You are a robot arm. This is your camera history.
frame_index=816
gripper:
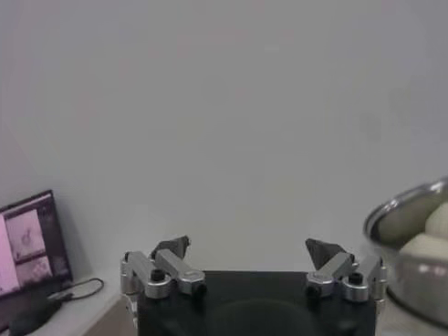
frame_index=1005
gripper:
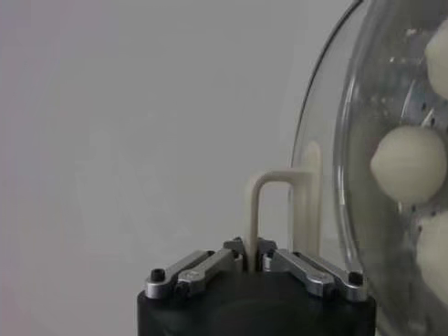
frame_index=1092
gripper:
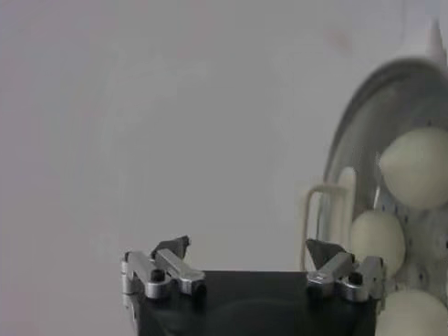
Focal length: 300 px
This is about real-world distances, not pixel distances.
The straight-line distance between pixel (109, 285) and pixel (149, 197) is twenty centimetres.
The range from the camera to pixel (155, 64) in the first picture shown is seventy-eight centimetres.
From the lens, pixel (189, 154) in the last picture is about sixty-two centimetres away.
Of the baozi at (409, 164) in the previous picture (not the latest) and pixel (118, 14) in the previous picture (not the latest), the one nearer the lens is the baozi at (409, 164) in the previous picture (not the latest).
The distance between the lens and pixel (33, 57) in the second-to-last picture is fifty-four centimetres.
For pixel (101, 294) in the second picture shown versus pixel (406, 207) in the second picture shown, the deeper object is pixel (101, 294) in the second picture shown.
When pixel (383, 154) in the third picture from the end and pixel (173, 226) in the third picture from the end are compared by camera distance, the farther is pixel (173, 226) in the third picture from the end.
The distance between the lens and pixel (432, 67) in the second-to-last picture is twenty-two centimetres.
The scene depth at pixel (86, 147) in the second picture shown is fifty-six centimetres.
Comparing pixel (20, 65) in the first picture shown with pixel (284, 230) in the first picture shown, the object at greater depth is pixel (20, 65) in the first picture shown.
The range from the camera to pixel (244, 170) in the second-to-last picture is fifty-four centimetres.
